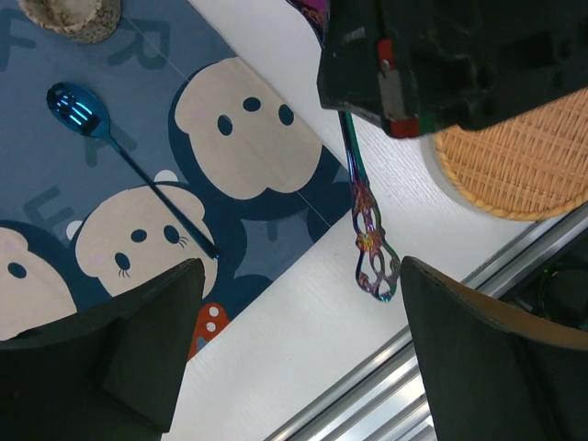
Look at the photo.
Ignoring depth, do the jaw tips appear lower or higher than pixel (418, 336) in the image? The jaw tips are higher in the image.
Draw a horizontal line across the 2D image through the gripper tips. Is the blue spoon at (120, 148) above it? Yes.
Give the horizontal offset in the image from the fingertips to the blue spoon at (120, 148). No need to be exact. About 0.17 metres left.
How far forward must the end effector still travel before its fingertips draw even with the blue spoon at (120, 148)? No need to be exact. Still 0.19 metres.
